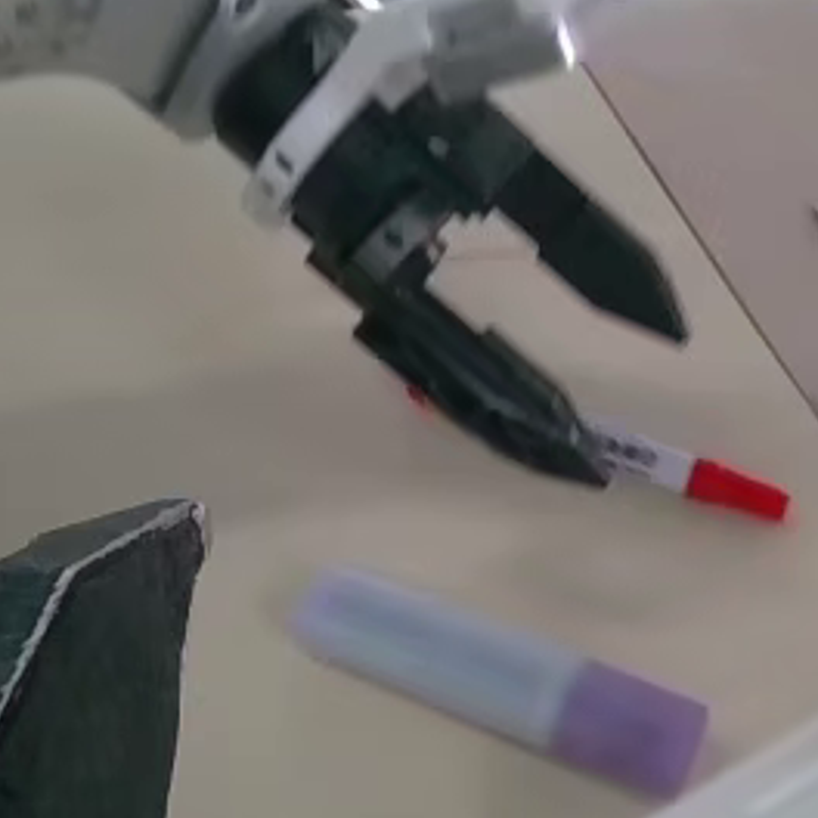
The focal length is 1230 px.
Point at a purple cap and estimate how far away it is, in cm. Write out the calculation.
Location: (633, 732)
Opposite edges: (562, 704), (695, 755)
Apparent span = sqrt((695 - 562)^2 + (755 - 704)^2) = 142 px
Actual span ≈ 3.5 cm
Depth = focal length * actual span / apparent span = 1230 * 3.5 / 142 = 30.3 cm
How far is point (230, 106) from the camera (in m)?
0.326
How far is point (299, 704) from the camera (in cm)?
31.2
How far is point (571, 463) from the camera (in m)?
0.348
